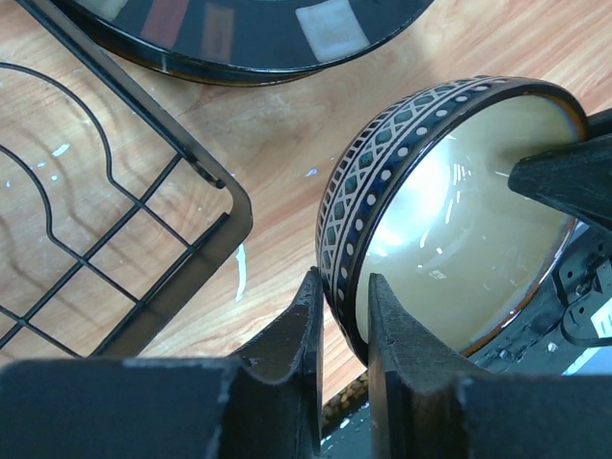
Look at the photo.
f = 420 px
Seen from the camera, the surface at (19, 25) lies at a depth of 20 cm.
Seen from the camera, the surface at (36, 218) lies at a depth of 21 cm.
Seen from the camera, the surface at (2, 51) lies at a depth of 20 cm.
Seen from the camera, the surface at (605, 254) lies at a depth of 33 cm.
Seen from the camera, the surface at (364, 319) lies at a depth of 14 cm.
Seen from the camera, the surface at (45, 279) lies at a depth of 22 cm.
